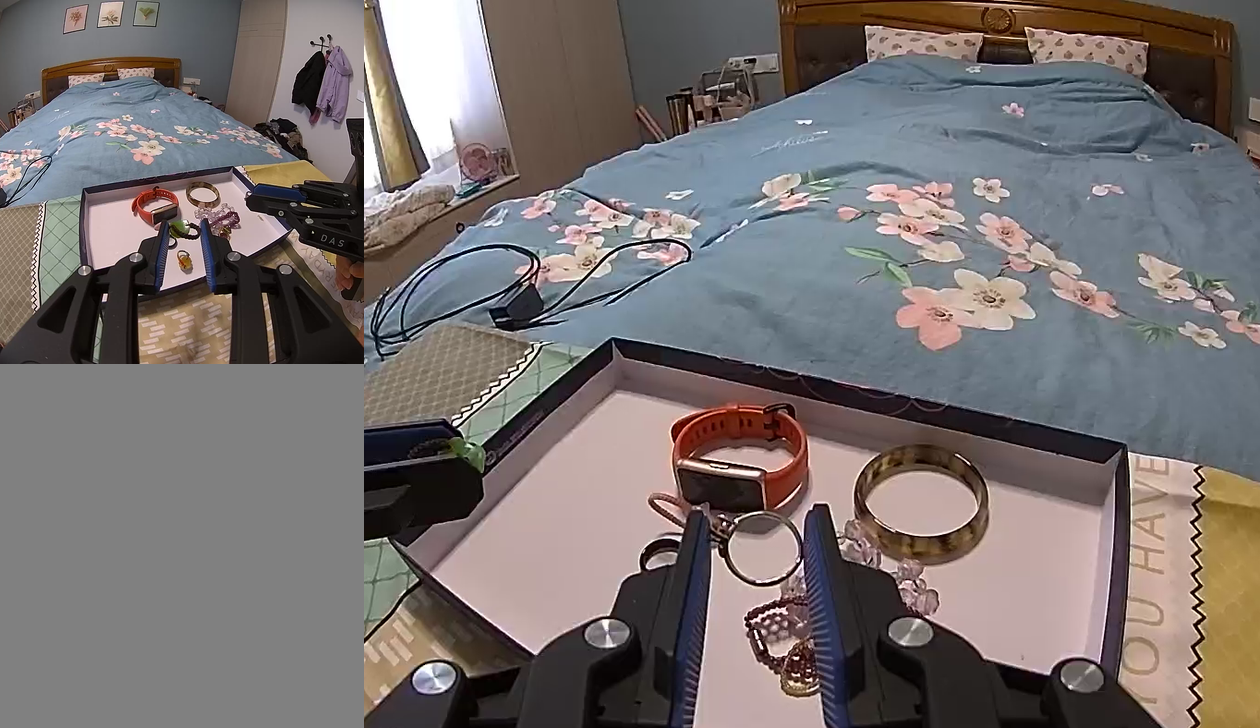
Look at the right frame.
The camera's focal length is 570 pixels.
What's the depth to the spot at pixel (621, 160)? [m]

1.238 metres

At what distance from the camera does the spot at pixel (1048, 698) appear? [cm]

6.6 centimetres

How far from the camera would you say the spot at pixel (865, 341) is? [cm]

49.2 centimetres

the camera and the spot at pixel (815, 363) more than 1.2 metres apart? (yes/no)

no

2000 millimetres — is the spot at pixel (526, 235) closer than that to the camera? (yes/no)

yes

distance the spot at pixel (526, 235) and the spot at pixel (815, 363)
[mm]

690 millimetres

